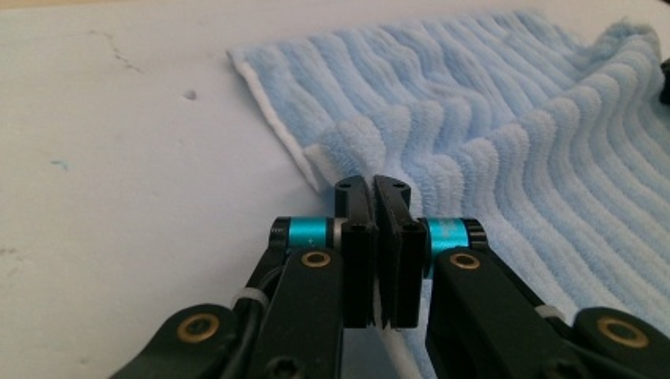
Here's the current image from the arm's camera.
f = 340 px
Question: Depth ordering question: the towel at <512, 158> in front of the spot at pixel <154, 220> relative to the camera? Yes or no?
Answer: no

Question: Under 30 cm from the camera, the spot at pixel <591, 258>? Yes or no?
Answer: yes

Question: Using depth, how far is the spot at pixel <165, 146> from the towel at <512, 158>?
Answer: 146 mm

